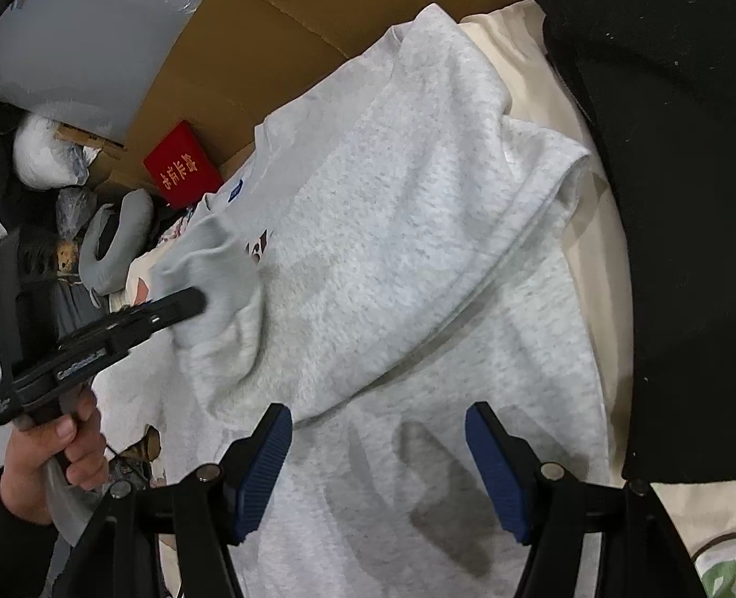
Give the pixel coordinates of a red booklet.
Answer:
[182, 166]

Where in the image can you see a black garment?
(693, 200)

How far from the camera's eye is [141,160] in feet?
1.611

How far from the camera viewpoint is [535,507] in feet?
0.190

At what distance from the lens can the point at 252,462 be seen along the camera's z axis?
0.260 feet

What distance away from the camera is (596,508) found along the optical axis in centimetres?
5.1

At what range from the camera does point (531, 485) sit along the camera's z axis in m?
0.063

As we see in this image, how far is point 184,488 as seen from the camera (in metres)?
0.065

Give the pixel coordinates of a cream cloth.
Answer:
(587,238)

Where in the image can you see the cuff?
(206, 269)

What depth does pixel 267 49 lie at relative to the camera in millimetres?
279
